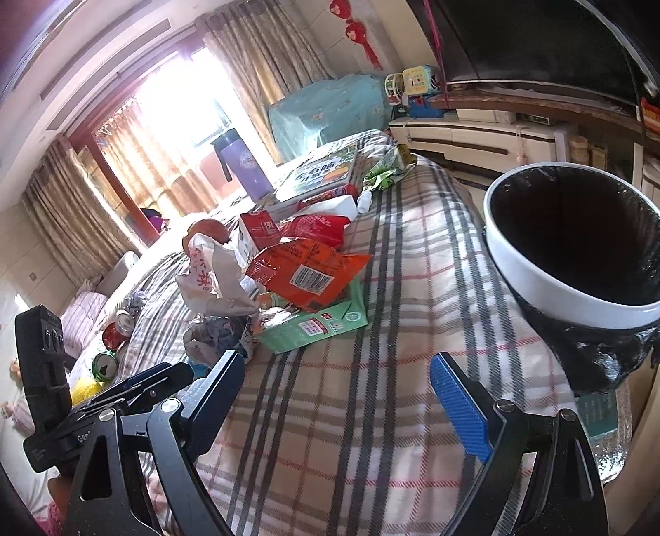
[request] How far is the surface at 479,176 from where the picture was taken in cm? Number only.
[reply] 109.1
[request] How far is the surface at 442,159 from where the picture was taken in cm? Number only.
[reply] 126.4
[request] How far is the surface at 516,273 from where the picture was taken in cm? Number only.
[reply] 13.1
